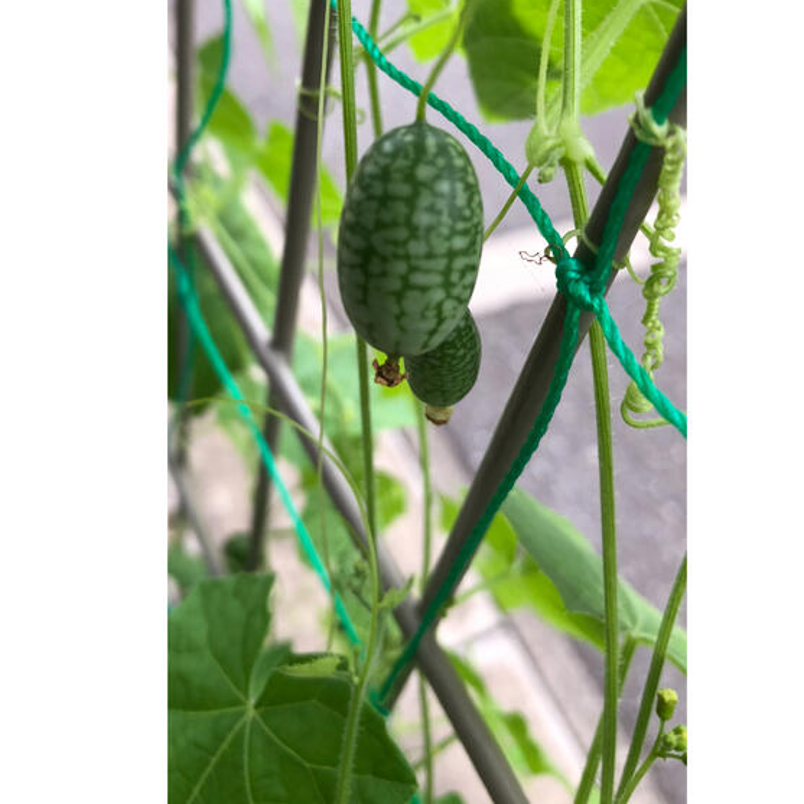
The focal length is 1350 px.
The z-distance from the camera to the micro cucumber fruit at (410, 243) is 6.1 in.
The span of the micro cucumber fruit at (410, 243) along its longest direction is 1.2 in.
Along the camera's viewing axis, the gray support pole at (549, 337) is 7.1 in out.
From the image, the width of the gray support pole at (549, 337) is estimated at 0.2 in.
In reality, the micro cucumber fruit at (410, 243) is 0.7 in wide.
